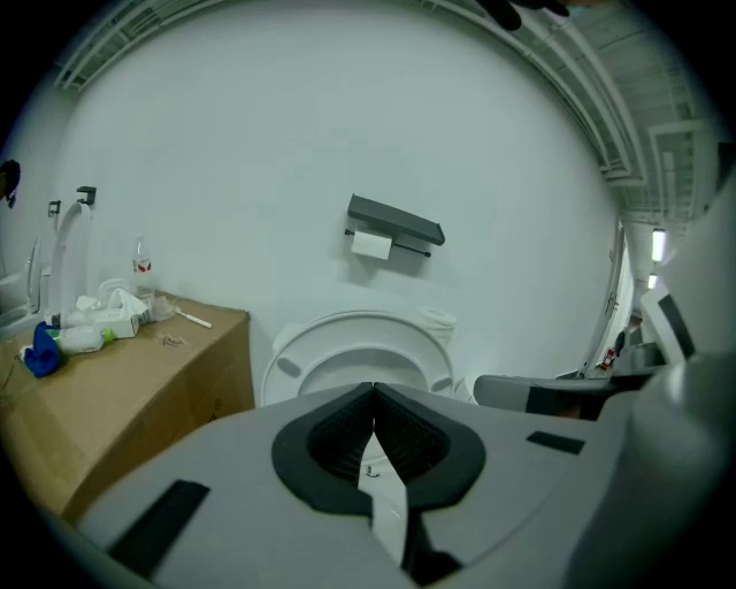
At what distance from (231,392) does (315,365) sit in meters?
0.403

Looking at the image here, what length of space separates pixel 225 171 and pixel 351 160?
0.403 meters

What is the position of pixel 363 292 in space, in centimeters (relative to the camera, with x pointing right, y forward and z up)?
(-2.1, 56.4, 0.8)

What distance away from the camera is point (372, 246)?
46.5 cm

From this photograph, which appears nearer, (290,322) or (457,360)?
(290,322)

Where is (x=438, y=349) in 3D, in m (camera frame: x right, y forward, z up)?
(0.130, 0.310, -0.103)

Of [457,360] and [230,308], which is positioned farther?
[457,360]

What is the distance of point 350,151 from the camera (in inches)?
17.14

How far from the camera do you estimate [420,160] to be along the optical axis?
47.2cm

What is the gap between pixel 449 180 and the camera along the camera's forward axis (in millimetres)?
502

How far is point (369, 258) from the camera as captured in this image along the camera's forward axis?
0.540m

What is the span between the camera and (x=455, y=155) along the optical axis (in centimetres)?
48.2

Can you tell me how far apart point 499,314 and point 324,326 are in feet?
2.571

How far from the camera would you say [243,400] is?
485 millimetres

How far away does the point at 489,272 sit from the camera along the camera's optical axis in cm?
62.2

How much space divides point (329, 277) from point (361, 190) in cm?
28.5

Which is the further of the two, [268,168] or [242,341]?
[242,341]

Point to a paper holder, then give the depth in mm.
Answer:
(393, 220), 444 mm
